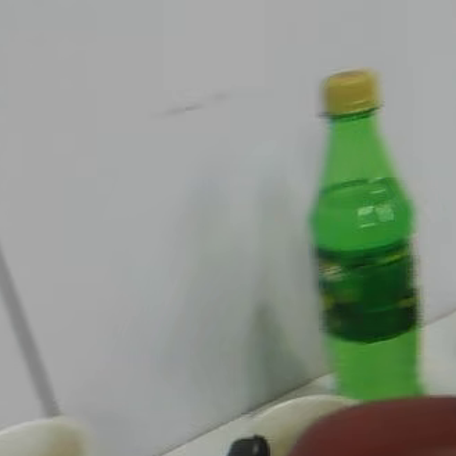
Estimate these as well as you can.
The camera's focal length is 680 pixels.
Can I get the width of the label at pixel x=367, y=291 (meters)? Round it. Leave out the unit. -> 0.05
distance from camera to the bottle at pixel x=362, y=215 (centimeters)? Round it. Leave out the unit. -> 36
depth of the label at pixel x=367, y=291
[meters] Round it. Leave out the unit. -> 0.38
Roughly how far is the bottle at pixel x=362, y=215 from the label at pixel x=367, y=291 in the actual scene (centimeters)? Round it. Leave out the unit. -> 4
